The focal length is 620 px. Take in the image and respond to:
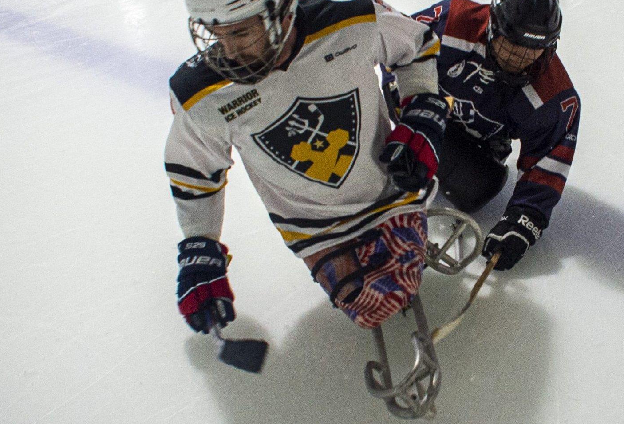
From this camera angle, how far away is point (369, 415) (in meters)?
1.53

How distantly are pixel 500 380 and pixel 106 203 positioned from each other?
1.52 metres

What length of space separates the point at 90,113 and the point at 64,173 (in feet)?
1.60

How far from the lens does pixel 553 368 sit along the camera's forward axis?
1578 millimetres

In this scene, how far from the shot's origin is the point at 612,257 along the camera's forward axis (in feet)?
6.13

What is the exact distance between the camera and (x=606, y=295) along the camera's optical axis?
5.75ft

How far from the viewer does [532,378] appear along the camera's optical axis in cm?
156

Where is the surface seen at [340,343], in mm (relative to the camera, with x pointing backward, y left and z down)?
(-1714, -80, 363)

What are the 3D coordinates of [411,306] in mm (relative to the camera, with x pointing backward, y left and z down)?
(-1658, -268, 255)

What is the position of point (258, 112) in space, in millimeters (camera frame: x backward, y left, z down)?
(-1388, 119, -222)

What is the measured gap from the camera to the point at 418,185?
1.50 metres

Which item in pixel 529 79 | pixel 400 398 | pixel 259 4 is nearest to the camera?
pixel 259 4

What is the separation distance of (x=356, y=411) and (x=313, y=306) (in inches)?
15.2

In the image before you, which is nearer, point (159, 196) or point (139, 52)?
point (159, 196)

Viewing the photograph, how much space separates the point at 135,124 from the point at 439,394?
1.84 meters

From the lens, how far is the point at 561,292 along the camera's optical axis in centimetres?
178

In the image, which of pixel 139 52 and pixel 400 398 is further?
pixel 139 52

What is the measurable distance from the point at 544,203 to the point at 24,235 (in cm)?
175

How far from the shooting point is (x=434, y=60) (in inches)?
65.0

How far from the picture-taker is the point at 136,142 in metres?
2.65

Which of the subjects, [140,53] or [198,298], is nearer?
[198,298]

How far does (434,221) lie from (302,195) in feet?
2.41

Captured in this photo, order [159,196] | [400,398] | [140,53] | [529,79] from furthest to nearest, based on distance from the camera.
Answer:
[140,53] → [159,196] → [529,79] → [400,398]
